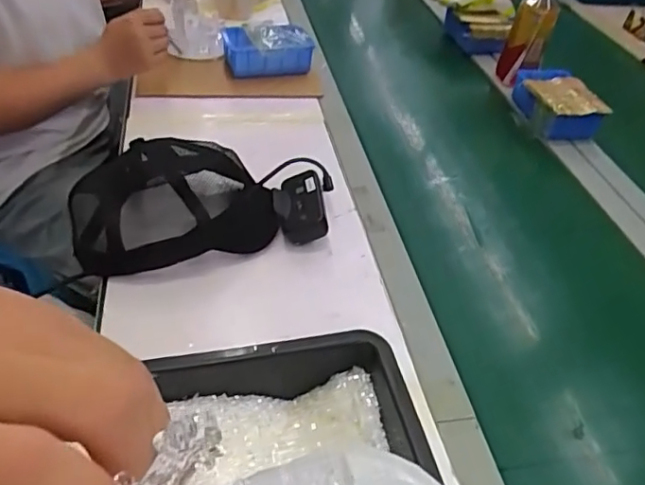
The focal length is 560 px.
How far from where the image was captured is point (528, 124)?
91.8 centimetres

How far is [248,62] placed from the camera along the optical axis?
36.99 inches

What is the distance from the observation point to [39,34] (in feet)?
2.745

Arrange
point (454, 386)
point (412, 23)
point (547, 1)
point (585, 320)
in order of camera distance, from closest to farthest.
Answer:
1. point (454, 386)
2. point (585, 320)
3. point (547, 1)
4. point (412, 23)

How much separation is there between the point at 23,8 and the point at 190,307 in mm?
541

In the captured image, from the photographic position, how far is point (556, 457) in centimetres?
49.7

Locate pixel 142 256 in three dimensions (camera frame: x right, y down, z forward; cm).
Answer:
(-18.7, 1.4, 58.3)

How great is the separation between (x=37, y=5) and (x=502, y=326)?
0.782m

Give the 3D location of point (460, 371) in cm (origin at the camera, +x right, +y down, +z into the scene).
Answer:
(13.5, 12.7, 55.1)

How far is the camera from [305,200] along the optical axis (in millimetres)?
671

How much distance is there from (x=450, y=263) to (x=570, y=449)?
0.239 m

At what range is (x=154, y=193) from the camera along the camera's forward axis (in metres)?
0.666

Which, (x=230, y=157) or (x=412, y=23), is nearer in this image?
(x=230, y=157)

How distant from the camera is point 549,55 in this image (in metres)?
1.088

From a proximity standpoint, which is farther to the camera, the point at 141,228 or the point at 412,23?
the point at 412,23

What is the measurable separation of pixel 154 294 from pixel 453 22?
2.885 feet

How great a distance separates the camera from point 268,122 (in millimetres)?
877

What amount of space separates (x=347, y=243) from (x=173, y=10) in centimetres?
59.9

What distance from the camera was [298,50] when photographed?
933 millimetres

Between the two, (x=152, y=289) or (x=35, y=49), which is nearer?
(x=152, y=289)

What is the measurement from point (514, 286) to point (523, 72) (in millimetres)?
462

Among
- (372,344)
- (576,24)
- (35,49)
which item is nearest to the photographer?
(372,344)

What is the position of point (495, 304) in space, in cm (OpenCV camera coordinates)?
(19.0, 6.8, 61.9)
